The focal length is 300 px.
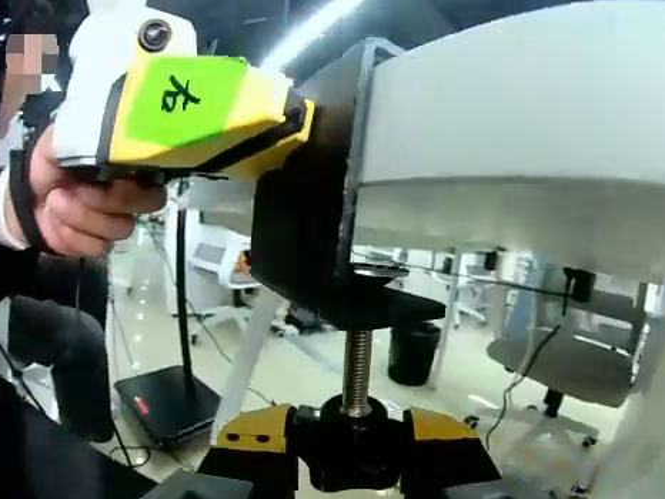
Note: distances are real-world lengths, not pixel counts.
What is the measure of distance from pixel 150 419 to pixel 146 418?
0.017 meters

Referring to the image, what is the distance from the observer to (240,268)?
1.499m

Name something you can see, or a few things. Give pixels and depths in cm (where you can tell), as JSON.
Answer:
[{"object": "desk", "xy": [571, 106]}, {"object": "clamp", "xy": [314, 227], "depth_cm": 5.6}, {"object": "black knob", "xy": [350, 445], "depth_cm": 7.9}]

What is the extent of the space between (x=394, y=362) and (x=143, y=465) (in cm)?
120.4

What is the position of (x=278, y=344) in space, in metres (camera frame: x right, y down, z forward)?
(-0.320, 0.554, 1.699)

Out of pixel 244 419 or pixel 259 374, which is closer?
pixel 244 419

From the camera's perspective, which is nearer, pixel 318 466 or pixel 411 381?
pixel 318 466

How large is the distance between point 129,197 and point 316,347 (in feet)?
5.641

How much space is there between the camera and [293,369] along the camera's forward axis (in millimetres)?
1403

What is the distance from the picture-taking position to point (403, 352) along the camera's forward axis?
1366mm

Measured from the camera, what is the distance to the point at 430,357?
1.352 meters

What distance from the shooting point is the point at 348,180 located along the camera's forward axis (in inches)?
1.91

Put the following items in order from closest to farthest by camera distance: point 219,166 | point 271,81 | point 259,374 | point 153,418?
1. point 271,81
2. point 219,166
3. point 153,418
4. point 259,374

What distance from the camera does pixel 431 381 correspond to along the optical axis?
134.7 cm

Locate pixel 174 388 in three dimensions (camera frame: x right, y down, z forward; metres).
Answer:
(-0.596, 0.504, 0.925)

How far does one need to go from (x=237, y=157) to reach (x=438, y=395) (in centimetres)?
147.3

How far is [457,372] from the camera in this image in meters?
1.491

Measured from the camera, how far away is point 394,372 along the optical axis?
1397 millimetres
